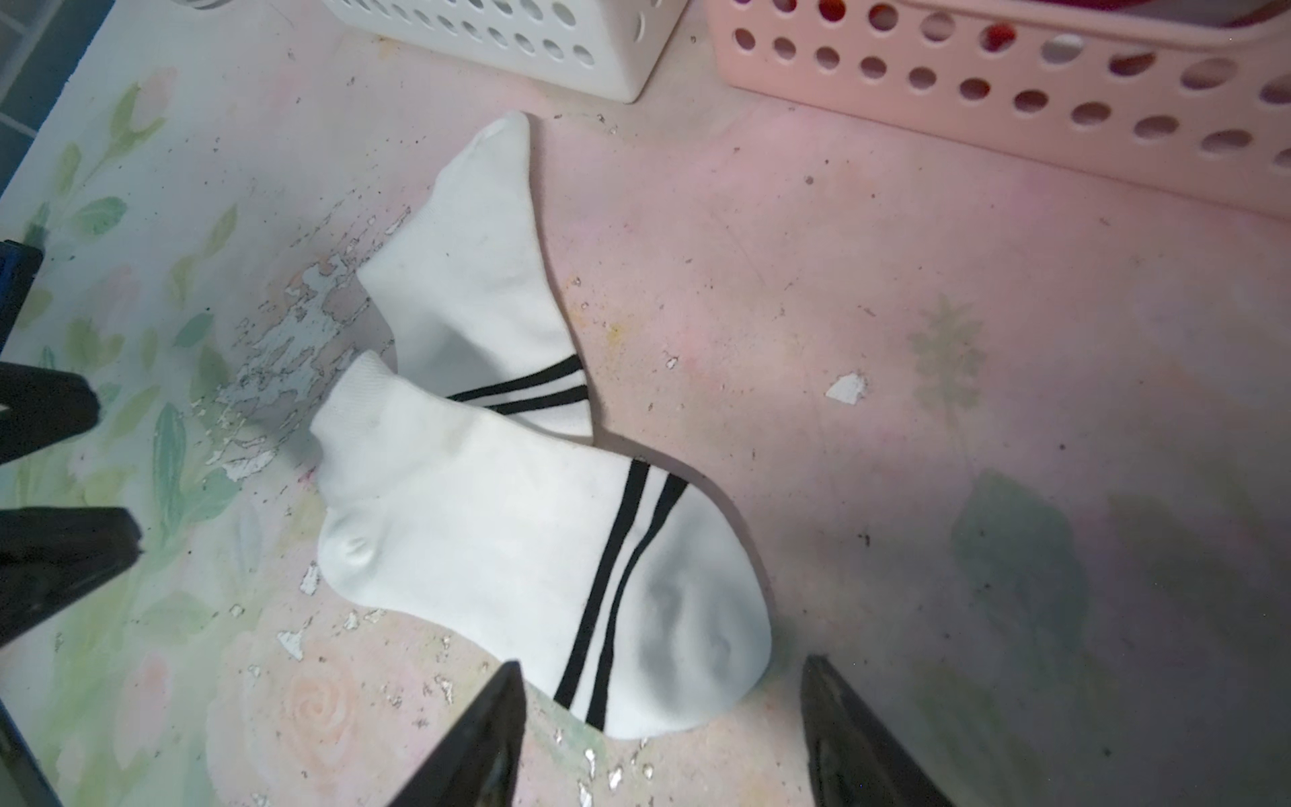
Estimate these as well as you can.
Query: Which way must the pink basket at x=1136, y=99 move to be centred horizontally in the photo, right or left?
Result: left
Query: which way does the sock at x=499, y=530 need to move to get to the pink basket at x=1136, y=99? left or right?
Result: right
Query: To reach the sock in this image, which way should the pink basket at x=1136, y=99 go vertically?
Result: down
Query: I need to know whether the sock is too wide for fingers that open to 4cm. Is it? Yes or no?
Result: Yes.
